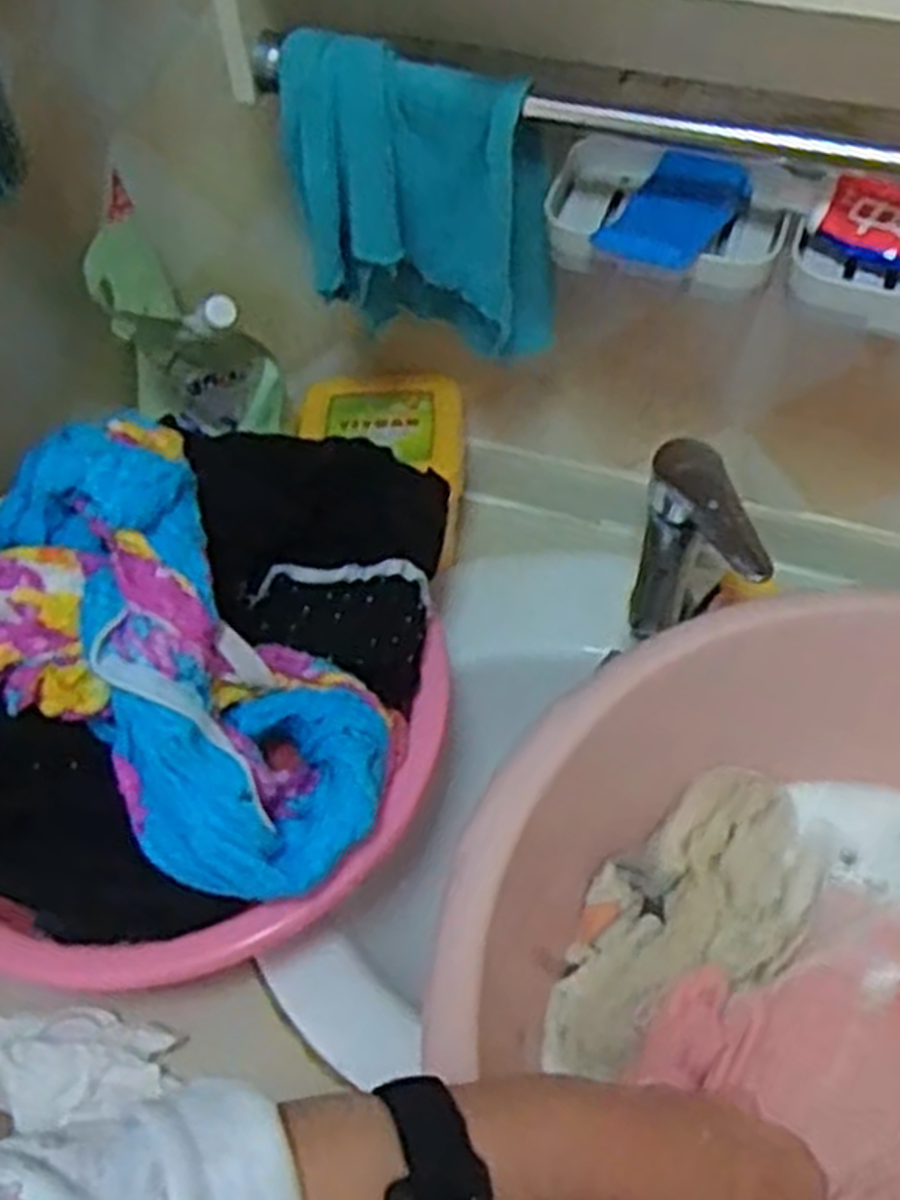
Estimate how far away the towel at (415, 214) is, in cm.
63.1
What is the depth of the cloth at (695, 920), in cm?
63.6
